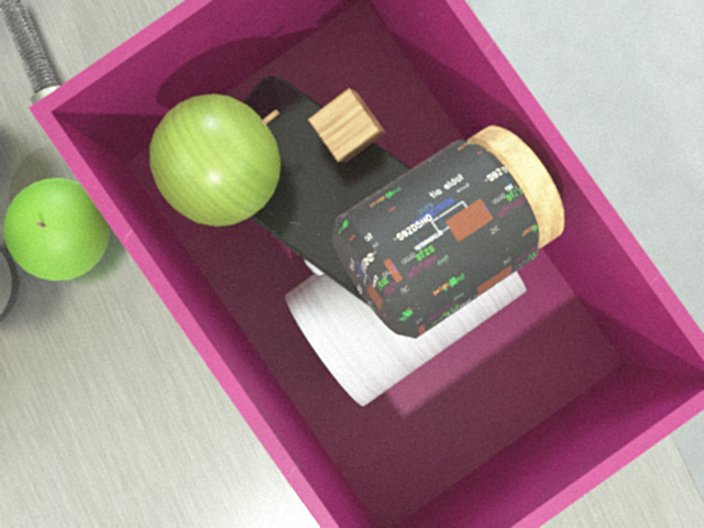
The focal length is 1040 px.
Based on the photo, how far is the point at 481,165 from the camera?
484 millimetres

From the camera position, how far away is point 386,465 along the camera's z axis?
65.2 centimetres

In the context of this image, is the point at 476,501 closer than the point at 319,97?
Yes

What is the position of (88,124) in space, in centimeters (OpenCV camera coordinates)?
(-13.8, -7.3, 54.7)

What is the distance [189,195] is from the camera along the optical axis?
50.7 cm

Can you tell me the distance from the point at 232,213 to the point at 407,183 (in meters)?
0.091

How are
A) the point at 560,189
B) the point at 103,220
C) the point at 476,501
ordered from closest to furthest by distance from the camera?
the point at 560,189 < the point at 476,501 < the point at 103,220

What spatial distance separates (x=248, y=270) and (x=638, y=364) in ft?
0.807

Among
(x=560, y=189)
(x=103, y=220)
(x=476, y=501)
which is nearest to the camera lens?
(x=560, y=189)

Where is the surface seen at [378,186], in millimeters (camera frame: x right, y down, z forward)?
(14, -42, 558)

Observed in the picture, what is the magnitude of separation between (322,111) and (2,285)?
0.235 m

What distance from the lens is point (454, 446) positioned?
653mm

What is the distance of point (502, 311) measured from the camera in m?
0.657

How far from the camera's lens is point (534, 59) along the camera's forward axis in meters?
1.587

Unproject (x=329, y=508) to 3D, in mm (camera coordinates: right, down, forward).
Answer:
(-11, 117, 496)

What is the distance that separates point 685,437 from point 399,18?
1.135m

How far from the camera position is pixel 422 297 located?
47.5 centimetres

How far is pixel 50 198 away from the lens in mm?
609

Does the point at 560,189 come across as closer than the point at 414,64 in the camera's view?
Yes

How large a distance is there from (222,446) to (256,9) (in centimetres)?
27.2

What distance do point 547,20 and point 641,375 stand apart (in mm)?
1095

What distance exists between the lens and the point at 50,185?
24.24 inches
